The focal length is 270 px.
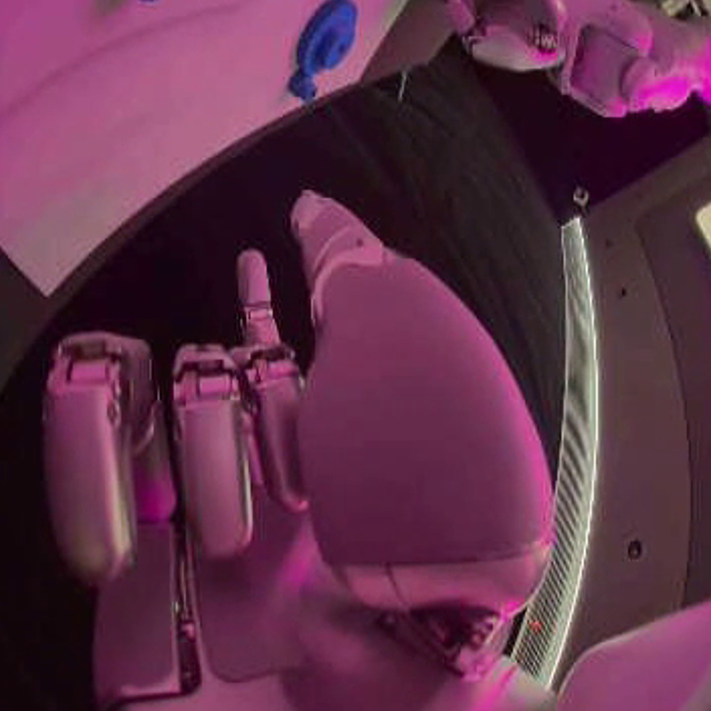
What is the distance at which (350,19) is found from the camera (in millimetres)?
143

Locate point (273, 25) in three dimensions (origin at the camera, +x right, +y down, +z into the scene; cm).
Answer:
(-4.6, -16.0, 10.9)

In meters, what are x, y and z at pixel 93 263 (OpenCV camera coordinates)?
(-0.182, -0.047, 0.129)

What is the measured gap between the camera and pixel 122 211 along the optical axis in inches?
4.82

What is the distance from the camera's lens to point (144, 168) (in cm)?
11.5

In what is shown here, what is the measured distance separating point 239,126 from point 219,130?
0.025m

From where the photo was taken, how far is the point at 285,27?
0.119 metres

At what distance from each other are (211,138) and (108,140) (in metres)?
0.091

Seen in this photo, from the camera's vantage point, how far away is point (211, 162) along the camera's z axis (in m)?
0.178

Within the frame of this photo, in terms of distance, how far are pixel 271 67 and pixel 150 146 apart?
10.0 cm

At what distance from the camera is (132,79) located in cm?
6.5

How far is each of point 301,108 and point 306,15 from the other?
0.405 ft

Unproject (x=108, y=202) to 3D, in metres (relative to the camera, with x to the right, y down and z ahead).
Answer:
(-0.144, -0.068, 0.105)

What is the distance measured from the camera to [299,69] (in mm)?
170

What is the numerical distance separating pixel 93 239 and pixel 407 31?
0.435 meters

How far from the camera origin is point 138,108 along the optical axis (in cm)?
8.0

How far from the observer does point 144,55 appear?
61 mm
